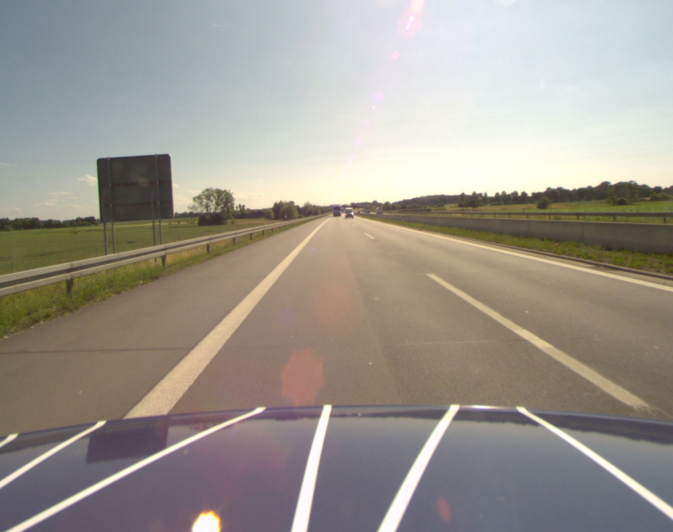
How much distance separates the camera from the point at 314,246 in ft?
59.6

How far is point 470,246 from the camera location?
1648 cm

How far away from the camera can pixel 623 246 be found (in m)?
10.9

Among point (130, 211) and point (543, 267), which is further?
point (130, 211)

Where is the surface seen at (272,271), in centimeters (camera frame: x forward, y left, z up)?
(1077, 185, -13)

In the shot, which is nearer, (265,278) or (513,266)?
(265,278)

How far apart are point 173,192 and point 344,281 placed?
830 centimetres

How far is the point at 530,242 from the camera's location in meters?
15.0

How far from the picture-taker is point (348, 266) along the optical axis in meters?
11.5

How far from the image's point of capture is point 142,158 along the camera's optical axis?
13385mm

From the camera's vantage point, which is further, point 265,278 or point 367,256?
point 367,256

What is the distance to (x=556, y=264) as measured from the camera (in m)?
10.6

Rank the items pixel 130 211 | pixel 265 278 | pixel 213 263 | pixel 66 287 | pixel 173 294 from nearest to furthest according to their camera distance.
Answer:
pixel 66 287
pixel 173 294
pixel 265 278
pixel 213 263
pixel 130 211

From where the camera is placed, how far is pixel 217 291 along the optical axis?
837 cm

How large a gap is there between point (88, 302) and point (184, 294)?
1720 mm

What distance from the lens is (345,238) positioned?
22.8 meters

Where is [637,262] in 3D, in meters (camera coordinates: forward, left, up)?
(9.74, -7.55, 0.13)

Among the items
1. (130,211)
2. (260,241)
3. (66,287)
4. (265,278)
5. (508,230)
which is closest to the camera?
(66,287)

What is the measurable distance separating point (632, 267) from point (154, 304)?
10969 millimetres

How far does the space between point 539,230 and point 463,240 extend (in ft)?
15.3

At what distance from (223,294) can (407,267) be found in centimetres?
540

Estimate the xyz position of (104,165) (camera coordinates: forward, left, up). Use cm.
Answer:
(1343, 867, 371)

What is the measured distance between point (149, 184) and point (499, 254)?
14.9 metres
